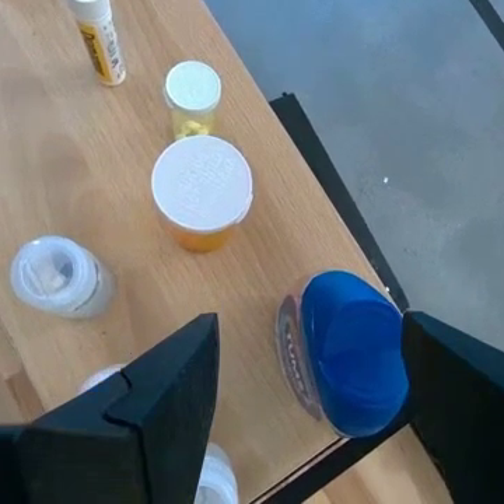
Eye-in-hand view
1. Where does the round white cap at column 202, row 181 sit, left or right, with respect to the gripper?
Confirmed: left.
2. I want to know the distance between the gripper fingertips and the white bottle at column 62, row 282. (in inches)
5.2 inches away.
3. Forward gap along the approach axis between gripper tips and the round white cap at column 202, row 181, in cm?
Roughly 10.7 centimetres.
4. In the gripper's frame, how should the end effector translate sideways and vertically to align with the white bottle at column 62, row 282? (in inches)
You'd move 4.0 inches to the left and 0.9 inches down.
